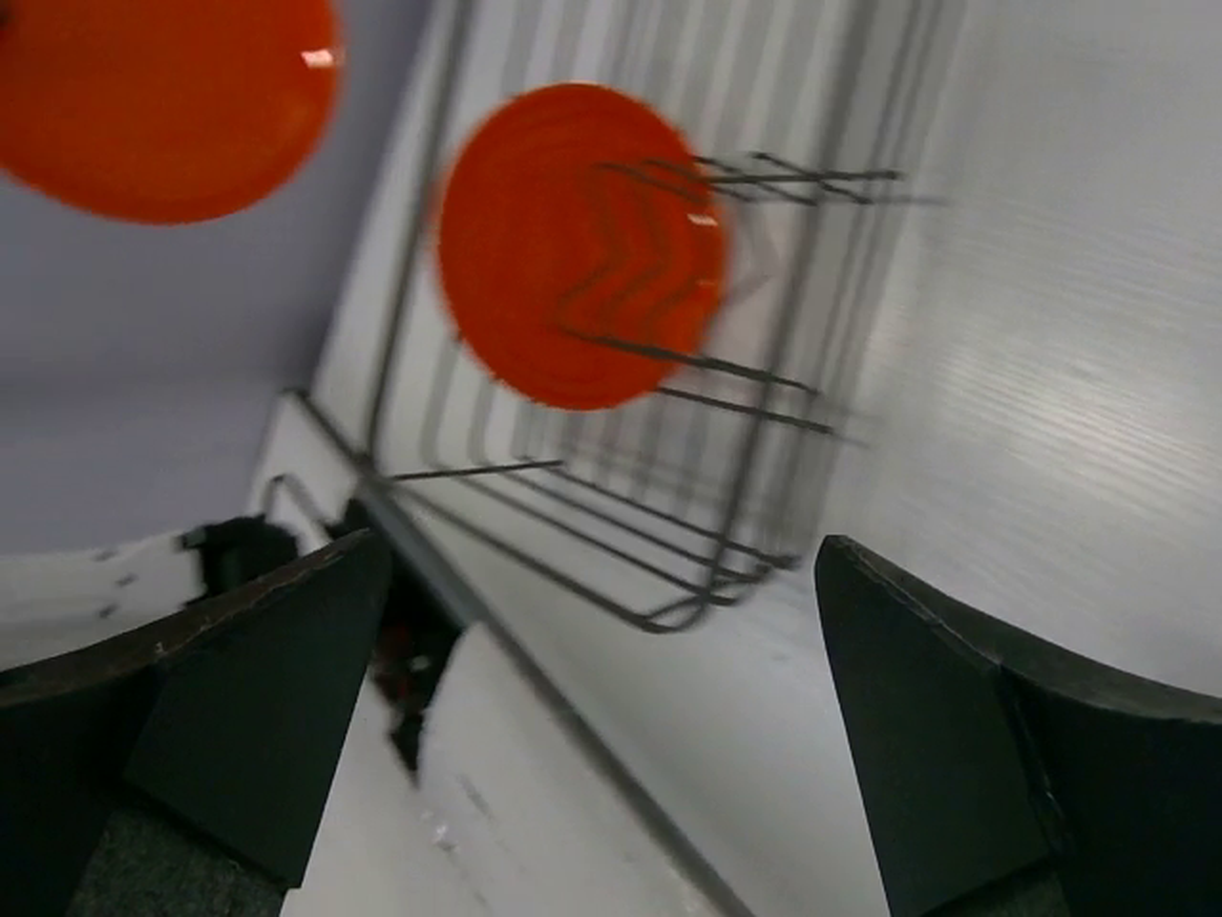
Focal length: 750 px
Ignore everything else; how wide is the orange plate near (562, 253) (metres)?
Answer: about 0.134 metres
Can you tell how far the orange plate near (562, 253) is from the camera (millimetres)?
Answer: about 355 millimetres
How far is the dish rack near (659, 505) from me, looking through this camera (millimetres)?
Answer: about 390 millimetres
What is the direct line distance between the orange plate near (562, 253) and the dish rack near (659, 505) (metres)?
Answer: about 0.136 metres
